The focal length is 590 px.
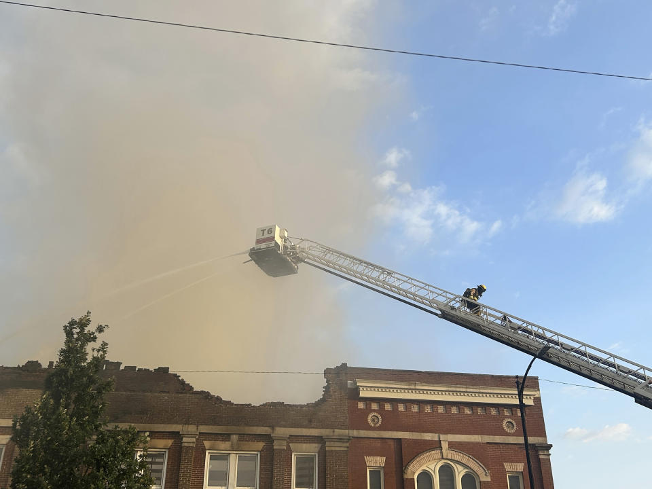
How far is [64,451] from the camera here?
14523mm

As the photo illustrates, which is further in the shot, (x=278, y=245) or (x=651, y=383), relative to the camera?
(x=278, y=245)

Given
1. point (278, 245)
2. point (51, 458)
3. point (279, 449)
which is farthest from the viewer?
point (278, 245)

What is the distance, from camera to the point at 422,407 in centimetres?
2164

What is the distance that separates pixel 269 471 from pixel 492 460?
8.01m

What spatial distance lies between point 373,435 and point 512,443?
5156 mm

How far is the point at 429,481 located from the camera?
68.2 feet

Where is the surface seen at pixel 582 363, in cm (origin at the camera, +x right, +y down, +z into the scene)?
(792, 366, 1816)

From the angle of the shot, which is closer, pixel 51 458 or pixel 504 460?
pixel 51 458

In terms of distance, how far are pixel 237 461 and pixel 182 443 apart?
6.56 ft

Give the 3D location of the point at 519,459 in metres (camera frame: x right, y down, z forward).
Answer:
(7.02, 7.81, 21.36)

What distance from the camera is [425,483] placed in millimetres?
20719

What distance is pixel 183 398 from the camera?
2083 cm

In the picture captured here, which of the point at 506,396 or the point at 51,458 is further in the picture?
the point at 506,396

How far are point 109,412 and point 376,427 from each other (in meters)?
9.43

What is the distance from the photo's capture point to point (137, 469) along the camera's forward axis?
15.0 m

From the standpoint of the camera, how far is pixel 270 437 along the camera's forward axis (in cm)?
2072

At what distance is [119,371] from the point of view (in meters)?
21.0

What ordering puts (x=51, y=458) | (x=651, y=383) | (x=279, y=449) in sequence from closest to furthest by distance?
(x=51, y=458), (x=651, y=383), (x=279, y=449)

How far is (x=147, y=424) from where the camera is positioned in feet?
66.7

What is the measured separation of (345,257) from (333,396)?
5903mm

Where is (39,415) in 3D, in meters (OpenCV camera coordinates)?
(-7.24, 4.33, 14.84)

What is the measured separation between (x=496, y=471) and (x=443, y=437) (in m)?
2.21
